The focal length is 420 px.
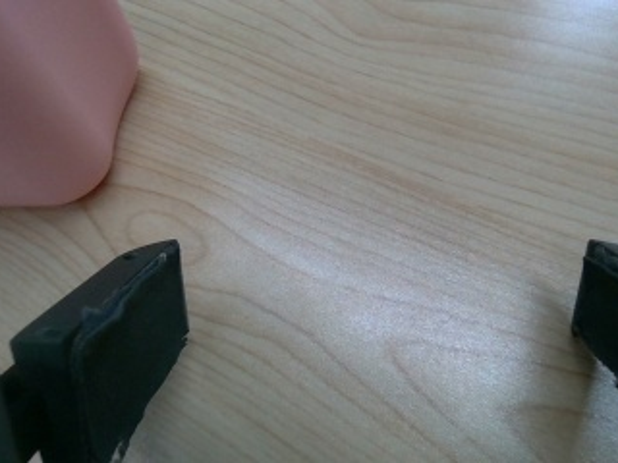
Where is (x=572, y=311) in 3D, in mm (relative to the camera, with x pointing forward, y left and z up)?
(96, -63, -19)

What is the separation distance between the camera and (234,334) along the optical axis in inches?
4.03

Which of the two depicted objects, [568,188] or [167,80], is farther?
[167,80]

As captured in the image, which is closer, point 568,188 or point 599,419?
point 599,419

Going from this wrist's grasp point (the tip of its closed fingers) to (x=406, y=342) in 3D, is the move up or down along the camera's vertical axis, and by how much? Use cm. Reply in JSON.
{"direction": "down", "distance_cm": 2.0}

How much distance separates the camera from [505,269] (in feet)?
0.336

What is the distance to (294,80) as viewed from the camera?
0.454ft

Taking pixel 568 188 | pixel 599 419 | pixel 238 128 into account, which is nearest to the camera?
pixel 599 419

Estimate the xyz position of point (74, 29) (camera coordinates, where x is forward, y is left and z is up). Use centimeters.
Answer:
(10.5, 5.6, 4.9)

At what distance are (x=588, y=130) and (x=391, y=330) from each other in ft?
0.281

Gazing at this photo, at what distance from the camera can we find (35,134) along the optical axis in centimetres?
9.6

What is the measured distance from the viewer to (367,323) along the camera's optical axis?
3.94 inches

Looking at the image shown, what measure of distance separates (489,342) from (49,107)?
112mm

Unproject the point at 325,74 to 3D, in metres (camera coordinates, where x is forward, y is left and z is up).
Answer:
(0.138, -0.006, 0.052)

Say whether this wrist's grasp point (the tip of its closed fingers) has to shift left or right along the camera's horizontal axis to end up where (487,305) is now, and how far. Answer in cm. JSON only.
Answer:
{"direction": "right", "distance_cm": 2.6}

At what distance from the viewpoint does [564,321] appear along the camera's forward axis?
95 millimetres

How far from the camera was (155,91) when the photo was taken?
0.142 m

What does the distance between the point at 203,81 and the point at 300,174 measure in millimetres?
51

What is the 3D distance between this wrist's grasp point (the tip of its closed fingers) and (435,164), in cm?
3.2

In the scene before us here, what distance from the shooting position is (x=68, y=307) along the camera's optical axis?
64mm

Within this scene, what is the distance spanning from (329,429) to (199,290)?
0.046 m

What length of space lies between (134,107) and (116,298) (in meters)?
0.092

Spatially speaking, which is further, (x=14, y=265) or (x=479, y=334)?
(x=14, y=265)

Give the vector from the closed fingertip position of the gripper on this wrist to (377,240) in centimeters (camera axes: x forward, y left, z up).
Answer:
(-0.2, -0.1, 0.4)

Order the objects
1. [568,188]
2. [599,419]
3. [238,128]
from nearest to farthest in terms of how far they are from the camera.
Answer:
1. [599,419]
2. [568,188]
3. [238,128]

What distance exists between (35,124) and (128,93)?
46mm

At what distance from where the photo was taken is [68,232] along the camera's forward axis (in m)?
0.120
